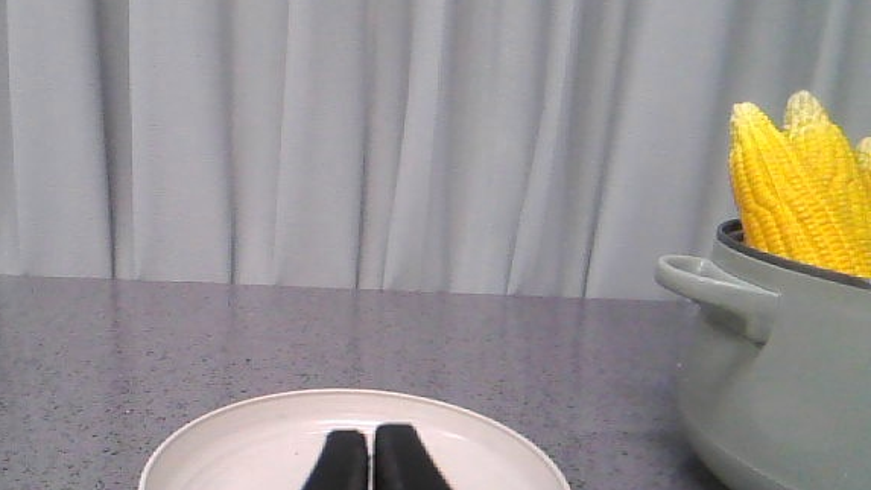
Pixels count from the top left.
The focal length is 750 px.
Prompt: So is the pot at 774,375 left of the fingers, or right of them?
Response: right

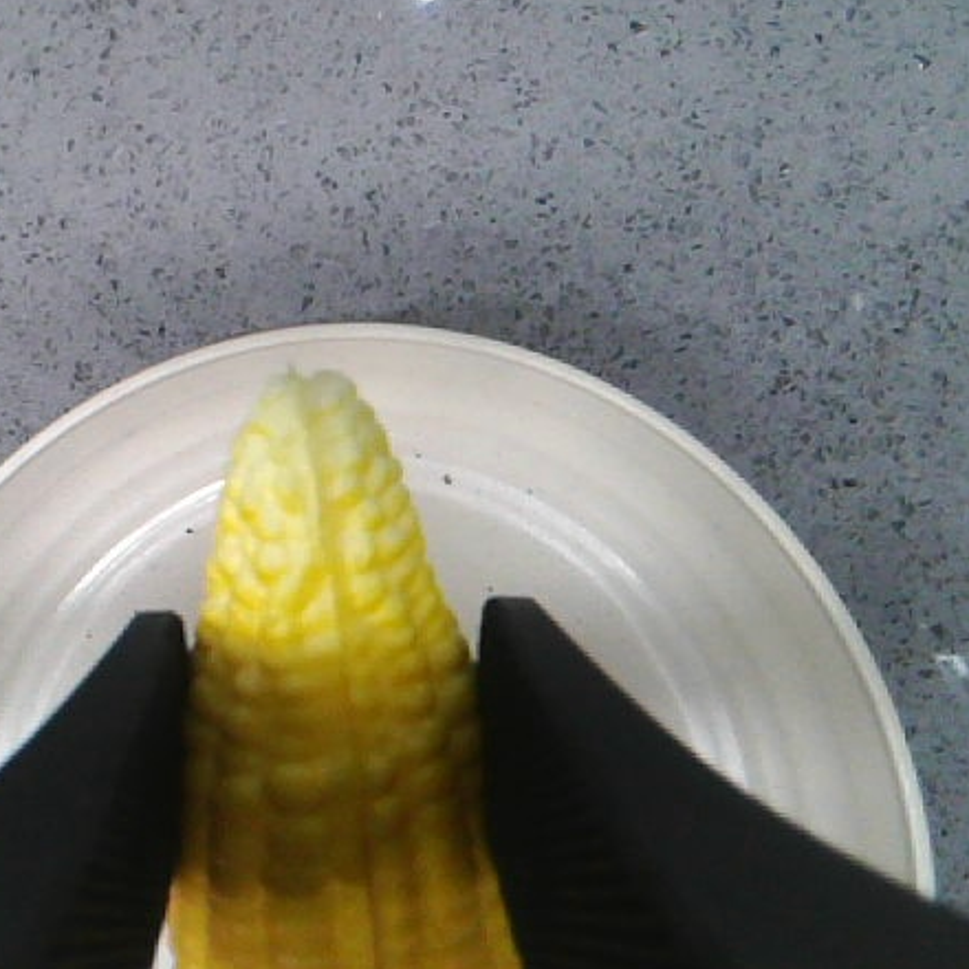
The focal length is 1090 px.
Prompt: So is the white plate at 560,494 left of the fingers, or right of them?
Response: right

